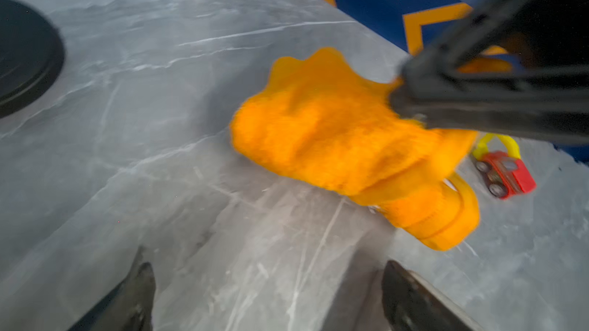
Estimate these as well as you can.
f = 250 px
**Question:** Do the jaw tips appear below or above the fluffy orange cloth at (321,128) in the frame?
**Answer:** Below

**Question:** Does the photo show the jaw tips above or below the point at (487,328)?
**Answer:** Above

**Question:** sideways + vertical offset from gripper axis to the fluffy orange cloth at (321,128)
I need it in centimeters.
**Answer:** Right: 3.1 cm, up: 2.2 cm

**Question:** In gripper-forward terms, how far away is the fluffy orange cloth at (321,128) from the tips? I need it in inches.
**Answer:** 3.1 in

